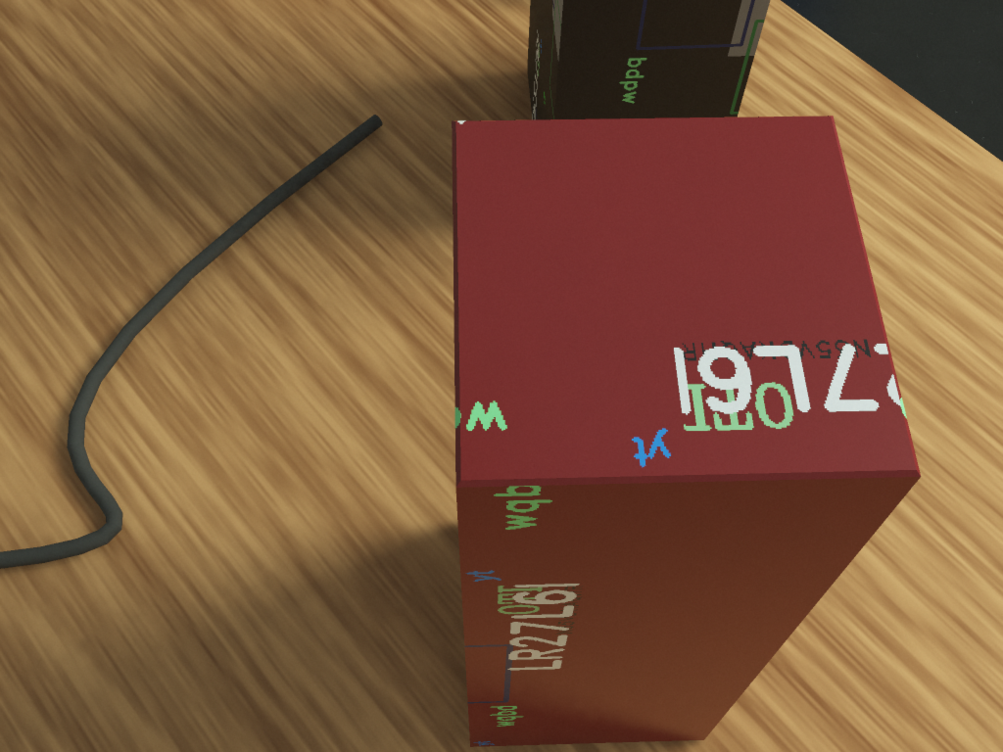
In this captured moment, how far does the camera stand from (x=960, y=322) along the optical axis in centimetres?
40.5

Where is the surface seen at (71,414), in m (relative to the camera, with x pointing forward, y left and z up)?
(0.375, 0.147, -0.013)

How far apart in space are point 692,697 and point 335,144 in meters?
0.262

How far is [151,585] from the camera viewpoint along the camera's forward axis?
1.151ft

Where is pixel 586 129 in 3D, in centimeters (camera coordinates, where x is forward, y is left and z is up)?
(19.8, -1.5, 4.5)

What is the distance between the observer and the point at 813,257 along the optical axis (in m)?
0.184

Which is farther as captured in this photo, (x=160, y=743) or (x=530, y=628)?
(x=160, y=743)

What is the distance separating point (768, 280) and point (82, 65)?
0.378m

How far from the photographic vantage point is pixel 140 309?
397 millimetres

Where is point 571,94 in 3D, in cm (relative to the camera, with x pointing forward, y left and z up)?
(35.5, -2.3, 9.1)

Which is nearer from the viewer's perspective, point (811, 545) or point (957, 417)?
point (811, 545)

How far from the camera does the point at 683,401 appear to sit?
17.0 centimetres

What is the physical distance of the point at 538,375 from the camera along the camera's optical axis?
172 mm

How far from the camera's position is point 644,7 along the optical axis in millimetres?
326

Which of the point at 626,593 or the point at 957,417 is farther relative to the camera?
the point at 957,417

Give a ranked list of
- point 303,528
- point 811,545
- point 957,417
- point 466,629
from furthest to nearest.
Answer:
point 957,417 → point 303,528 → point 466,629 → point 811,545

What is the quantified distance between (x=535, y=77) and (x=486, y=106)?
3.4 cm

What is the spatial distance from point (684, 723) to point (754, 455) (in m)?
0.166

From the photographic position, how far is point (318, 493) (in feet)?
1.206

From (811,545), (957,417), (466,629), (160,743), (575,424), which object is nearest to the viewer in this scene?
(575,424)

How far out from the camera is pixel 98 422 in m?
0.380

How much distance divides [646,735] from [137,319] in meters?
0.227

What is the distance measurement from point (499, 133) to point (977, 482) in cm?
25.2
